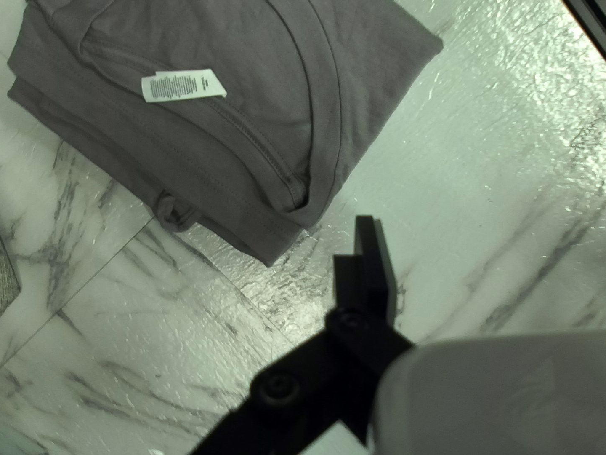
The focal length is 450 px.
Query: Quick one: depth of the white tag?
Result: Looks like 0.308 meters.
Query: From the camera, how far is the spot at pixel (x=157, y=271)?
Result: Roughly 0.379 meters from the viewpoint.
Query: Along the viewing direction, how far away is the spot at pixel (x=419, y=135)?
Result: The spot at pixel (x=419, y=135) sits about 0.334 meters away.
